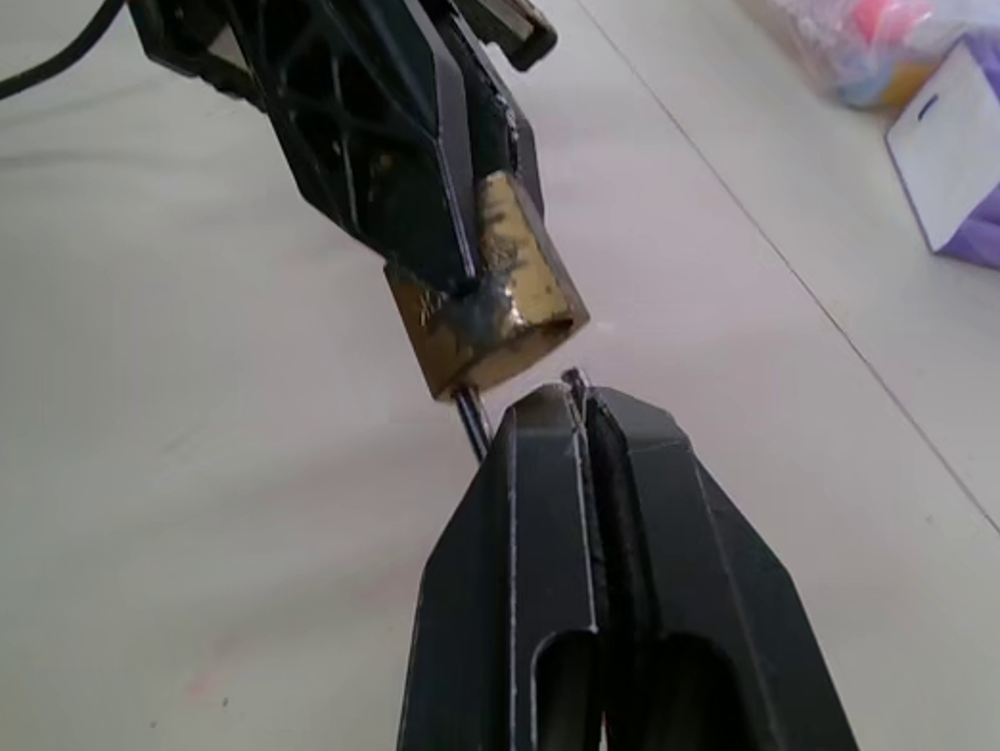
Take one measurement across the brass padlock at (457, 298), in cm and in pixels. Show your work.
Actual size ≈ 2.4 cm
Edges: (404, 324), (554, 251)
Apparent size = √((554 − 404)² + (324 − 251)²) = 167 px
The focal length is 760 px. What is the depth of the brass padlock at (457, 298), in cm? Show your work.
Distance from the camera = focal length × actual size ÷ apparent size = 760 × 2.4 ÷ 167 = 10.9 cm
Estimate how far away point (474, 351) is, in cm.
10.3
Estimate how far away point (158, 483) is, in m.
0.191
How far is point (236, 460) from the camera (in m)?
0.198
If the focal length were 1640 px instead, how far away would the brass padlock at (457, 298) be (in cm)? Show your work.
Distance from the camera = focal length × actual size ÷ apparent size = 1640 × 2.4 ÷ 167 = 23.6 cm
